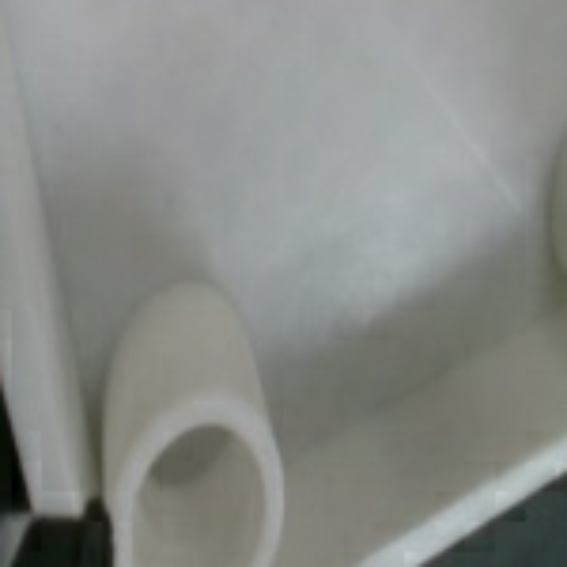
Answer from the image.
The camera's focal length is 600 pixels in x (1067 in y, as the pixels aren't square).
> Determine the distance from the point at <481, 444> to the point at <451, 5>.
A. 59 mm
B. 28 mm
A. 59 mm
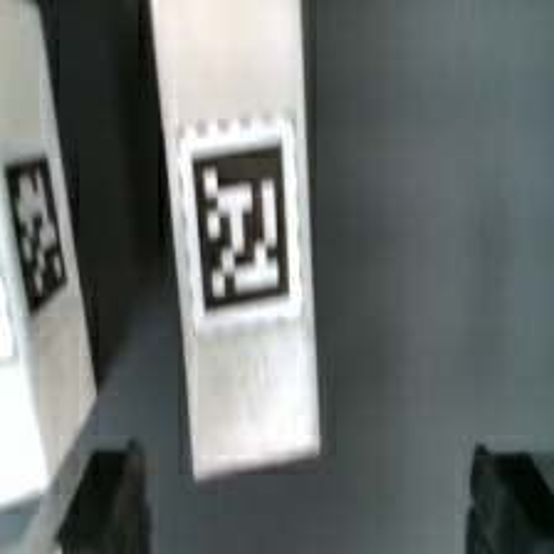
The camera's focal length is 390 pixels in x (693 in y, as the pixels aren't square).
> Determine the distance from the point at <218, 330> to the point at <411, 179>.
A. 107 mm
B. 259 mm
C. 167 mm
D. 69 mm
D. 69 mm
